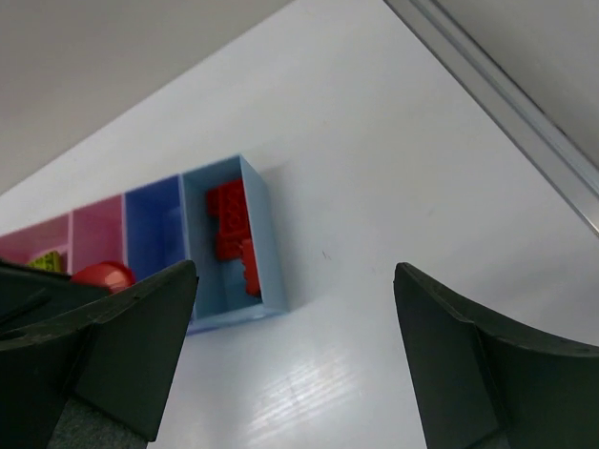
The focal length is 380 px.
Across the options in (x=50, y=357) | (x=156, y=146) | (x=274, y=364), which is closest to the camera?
(x=50, y=357)

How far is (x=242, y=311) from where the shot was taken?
34.3 centimetres

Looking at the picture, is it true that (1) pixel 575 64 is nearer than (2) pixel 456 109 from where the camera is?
Yes

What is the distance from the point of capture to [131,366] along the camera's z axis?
9.9 centimetres

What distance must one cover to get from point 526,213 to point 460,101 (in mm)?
147

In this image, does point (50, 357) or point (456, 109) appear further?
point (456, 109)

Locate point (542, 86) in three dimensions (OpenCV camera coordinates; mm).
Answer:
(262, -149, 393)

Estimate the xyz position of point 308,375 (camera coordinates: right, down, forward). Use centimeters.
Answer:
(0.9, 15.4, 38.2)

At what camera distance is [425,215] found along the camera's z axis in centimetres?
39.4

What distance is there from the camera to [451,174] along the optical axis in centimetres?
39.9

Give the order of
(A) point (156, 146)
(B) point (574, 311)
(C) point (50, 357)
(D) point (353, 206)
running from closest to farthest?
(C) point (50, 357)
(B) point (574, 311)
(D) point (353, 206)
(A) point (156, 146)

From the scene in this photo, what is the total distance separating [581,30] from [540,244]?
0.626 ft

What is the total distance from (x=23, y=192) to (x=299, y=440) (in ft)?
1.806

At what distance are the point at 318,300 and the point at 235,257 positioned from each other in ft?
0.353

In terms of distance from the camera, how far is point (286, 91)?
49.6 cm

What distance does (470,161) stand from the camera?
1.303ft

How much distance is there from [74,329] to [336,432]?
0.340 m

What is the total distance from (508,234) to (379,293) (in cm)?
14.1

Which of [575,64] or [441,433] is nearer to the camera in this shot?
[441,433]

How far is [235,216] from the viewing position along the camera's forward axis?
0.404 meters

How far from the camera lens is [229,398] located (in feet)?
1.307

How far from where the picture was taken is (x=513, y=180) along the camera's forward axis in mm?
378

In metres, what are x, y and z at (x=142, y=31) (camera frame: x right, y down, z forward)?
(-0.202, -0.248, 0.482)
